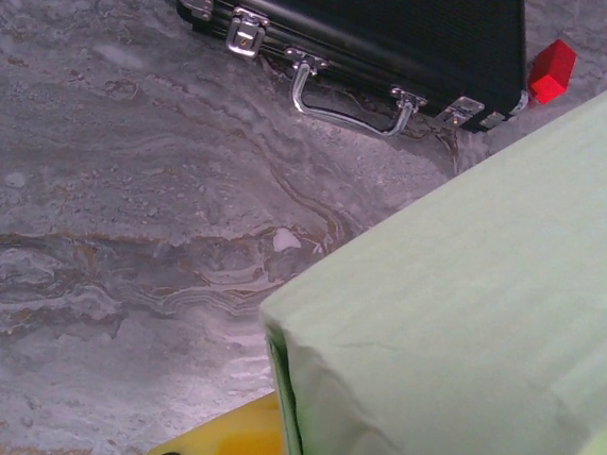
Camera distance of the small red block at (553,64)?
The small red block at (553,64) sits about 17.6in away.

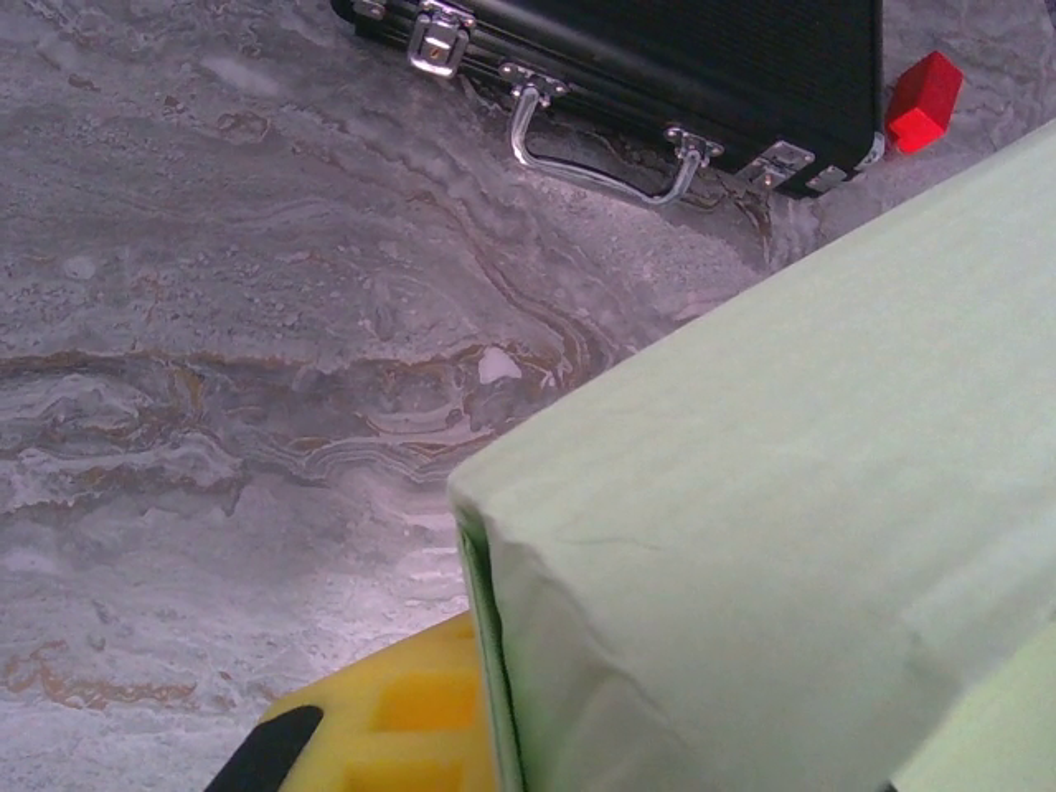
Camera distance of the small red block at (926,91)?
The small red block at (926,91) sits about 17.2in away.

